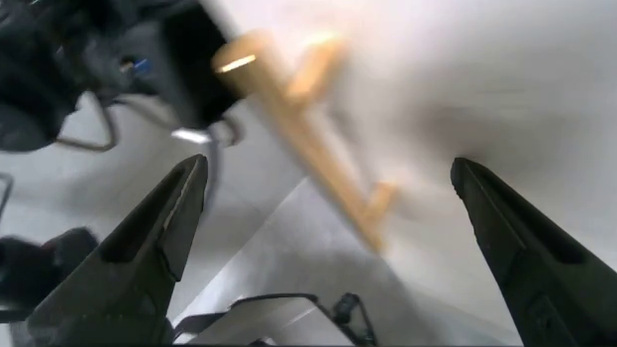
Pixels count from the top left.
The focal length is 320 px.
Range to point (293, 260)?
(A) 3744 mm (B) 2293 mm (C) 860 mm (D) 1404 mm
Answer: C
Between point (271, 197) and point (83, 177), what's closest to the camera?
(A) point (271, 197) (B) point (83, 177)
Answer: B
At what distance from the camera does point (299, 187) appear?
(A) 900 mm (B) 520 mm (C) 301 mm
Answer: A
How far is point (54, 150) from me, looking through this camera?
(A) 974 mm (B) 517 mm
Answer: B
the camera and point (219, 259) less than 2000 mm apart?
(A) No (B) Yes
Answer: B
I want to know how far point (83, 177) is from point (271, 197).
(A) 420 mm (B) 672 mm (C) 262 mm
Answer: A
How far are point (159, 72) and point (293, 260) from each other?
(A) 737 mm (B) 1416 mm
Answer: A
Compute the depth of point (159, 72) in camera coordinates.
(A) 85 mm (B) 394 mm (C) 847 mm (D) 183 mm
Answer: D
